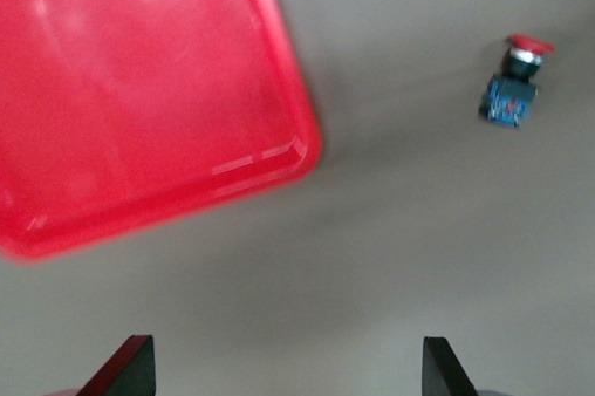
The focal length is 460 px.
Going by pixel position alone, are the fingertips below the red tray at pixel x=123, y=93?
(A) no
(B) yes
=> (B) yes
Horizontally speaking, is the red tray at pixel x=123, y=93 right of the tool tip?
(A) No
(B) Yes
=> (A) No
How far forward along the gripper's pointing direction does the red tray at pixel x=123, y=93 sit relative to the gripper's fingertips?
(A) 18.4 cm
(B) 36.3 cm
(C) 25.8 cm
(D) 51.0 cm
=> (C) 25.8 cm
